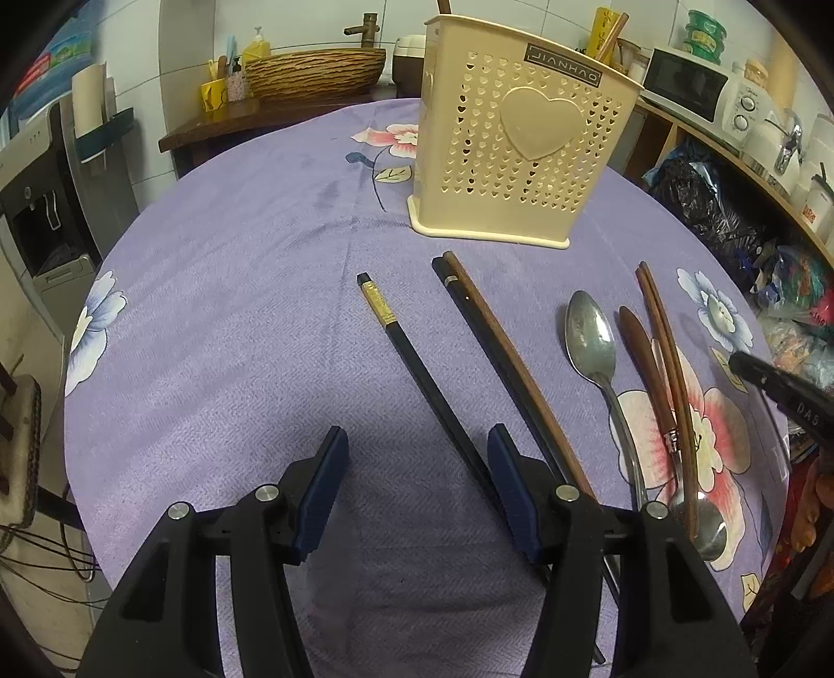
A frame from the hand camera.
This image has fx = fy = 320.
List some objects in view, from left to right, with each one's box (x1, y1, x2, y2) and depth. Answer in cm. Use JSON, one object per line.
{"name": "beige plastic basket", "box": [408, 15, 642, 248], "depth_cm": 15.2}
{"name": "black chopstick", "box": [432, 257, 619, 605], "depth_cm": 14.7}
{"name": "brown wooden chopstick", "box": [443, 251, 596, 499], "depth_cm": 12.7}
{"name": "metal spoon", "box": [565, 290, 648, 510], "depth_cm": 15.6}

